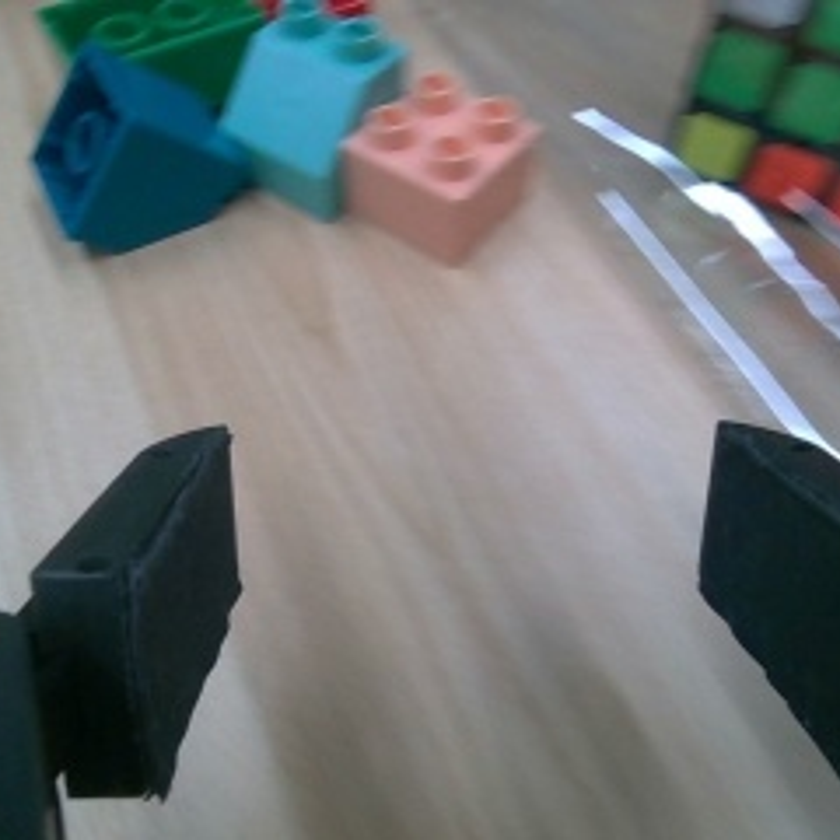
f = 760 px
Prompt: Teleop here, how wide is the dark blue brick at (x=127, y=159) so I can set the jaws?
Response: 1.7 inches

Prompt: What distance separates the dark blue brick at (x=127, y=159) from the camera?
Response: 6.1 inches

Prompt: Not the pixel distance, the real one: how far is the pink brick at (x=446, y=159) from the light blue brick at (x=313, y=96)?
Response: 1.4 inches

